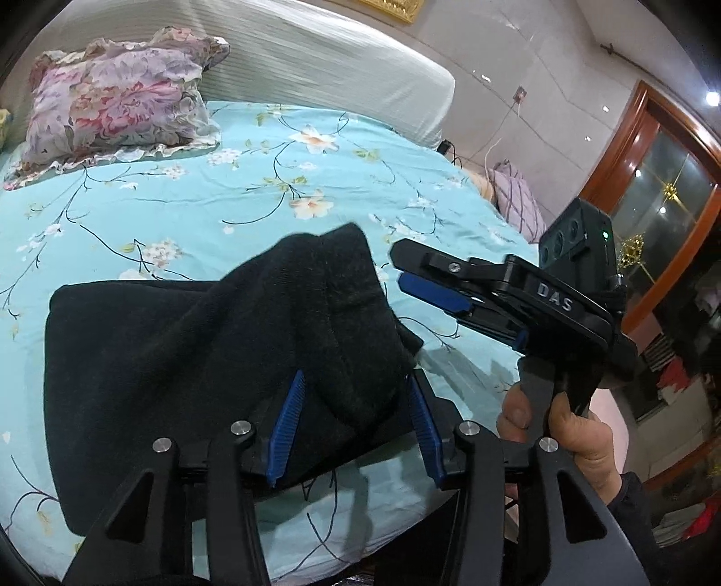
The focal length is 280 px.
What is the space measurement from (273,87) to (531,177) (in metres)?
1.673

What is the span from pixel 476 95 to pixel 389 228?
3.654ft

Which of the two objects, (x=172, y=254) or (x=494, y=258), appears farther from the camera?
(x=494, y=258)

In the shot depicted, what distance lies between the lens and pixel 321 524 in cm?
13.4

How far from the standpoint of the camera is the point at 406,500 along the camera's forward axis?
156mm

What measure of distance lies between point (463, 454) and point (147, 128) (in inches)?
21.14

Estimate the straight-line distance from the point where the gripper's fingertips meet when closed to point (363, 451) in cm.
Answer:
7.0

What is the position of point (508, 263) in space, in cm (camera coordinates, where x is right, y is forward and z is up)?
(6.9, 11.0, 1.8)

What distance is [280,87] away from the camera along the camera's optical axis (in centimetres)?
46.0

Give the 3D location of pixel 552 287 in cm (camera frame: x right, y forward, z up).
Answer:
(8.8, 10.1, 0.7)

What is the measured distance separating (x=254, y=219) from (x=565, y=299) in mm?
305

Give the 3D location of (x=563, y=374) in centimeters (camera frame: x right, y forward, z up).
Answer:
(12.7, 13.0, -4.3)

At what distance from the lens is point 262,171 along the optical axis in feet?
1.205

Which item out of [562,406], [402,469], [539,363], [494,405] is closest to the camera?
[562,406]

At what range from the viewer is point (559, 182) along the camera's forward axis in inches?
51.81

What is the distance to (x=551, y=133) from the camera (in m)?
1.167

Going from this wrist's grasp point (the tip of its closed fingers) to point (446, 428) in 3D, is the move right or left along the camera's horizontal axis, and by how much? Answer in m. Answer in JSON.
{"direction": "right", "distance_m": 0.029}

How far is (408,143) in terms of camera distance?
2.112 ft

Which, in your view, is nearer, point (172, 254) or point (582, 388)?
point (582, 388)

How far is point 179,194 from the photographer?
0.289 m

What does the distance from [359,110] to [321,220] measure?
480mm

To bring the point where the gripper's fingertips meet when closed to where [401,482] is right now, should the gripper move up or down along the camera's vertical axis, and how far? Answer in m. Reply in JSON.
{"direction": "down", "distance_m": 0.089}

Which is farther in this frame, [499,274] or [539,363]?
[539,363]

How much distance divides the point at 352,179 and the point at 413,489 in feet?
1.419

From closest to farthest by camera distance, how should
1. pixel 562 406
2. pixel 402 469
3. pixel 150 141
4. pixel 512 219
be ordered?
1. pixel 562 406
2. pixel 402 469
3. pixel 150 141
4. pixel 512 219

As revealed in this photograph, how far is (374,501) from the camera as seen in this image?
0.152 meters

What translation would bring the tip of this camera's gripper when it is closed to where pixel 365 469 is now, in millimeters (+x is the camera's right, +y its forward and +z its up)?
(8, 33, -77)
